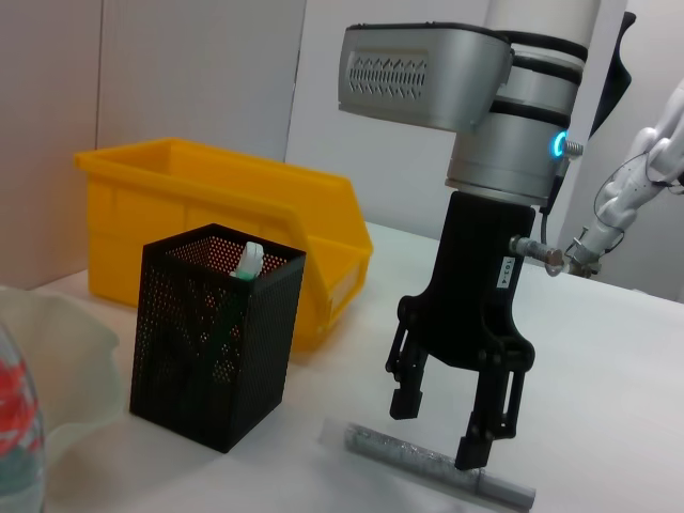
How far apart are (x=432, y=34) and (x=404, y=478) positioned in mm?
250

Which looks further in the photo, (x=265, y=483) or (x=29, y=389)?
(x=265, y=483)

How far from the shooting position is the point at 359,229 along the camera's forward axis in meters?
0.591

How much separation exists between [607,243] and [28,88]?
180.6 centimetres

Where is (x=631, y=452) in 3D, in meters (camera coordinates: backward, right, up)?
(-0.457, 0.205, -0.135)

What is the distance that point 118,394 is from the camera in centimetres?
32.5

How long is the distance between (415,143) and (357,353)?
1.481ft

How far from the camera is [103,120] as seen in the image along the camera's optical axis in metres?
0.573

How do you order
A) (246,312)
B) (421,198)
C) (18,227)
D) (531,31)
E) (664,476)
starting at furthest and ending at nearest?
(421,198), (18,227), (664,476), (246,312), (531,31)

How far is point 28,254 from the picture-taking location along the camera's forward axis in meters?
0.531

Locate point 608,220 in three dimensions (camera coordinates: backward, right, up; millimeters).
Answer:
(-1920, 800, 113)

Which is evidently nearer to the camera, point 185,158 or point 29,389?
point 29,389

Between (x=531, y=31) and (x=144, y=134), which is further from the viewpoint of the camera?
(x=144, y=134)

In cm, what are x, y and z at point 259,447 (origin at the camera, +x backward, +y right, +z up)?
(-39.2, -4.5, -11.3)

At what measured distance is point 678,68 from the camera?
91.89 inches

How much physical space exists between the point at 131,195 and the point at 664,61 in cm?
236.9

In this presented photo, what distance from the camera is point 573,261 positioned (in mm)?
2042

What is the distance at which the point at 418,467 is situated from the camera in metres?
0.388

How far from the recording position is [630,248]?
2507mm

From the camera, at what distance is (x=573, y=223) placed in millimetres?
2636

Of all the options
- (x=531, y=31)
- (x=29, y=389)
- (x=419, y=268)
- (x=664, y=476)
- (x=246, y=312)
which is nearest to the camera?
(x=29, y=389)

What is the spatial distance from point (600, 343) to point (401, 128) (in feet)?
1.351

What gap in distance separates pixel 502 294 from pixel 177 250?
196 mm
